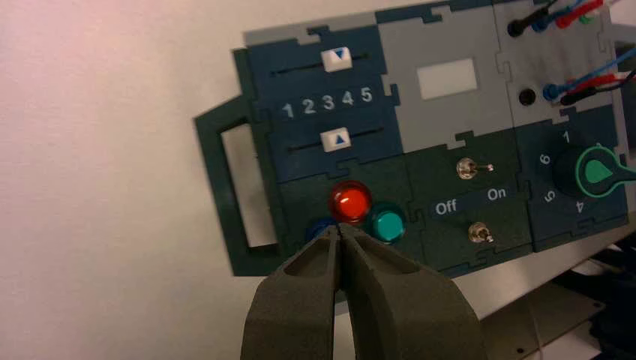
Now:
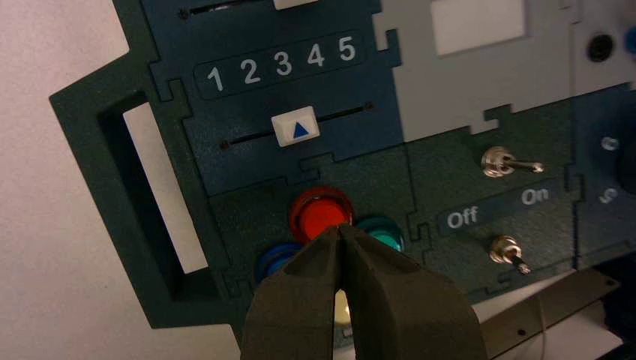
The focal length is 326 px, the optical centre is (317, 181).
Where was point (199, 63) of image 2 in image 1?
[279, 101]
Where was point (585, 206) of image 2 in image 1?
[534, 203]
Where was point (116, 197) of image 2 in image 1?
[222, 181]
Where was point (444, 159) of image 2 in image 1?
[430, 165]
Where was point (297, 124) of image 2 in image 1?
[337, 138]
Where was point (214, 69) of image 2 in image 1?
[288, 104]
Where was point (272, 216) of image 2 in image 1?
[318, 199]
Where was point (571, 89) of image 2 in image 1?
[512, 122]
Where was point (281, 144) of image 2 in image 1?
[326, 150]
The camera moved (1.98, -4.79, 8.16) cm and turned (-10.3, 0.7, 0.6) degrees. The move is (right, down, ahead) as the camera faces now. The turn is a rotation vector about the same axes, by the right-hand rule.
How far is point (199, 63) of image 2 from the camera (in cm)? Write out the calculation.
Match in image 1: (279, 101)
Lens distortion: small
Without the rotation = (279, 101) rotated by (10.3, -0.7, -0.6) degrees = (271, 36)
Shift in x = 271 - 199 = 72 px
Pixels from centre = 271 - 317 = -46 px
Depth = (focal length * move right - pixels from centre * move ahead) / shift = (326 * 1.98 - (-46) * 8.16) / 72 = (645.48 - (-375.36)) / 72 = 1020.84 / 72 = 14.2 cm
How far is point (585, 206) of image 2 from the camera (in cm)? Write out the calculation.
Match in image 1: (534, 203)
Lens distortion: small
Without the rotation = (534, 203) rotated by (10.3, -0.7, -0.6) degrees = (529, 142)
Shift in y = 142 - 206 = -64 px
Pixels from centre = 142 - 181 = -39 px
Depth = (focal length * move down - pixels from centre * move ahead) / shift = (326 * (-4.79) - (-39) * 8.16) / (-64) = (-1561.54 - (-318.24)) / (-64) = -1243.3 / (-64) = 19.4 cm
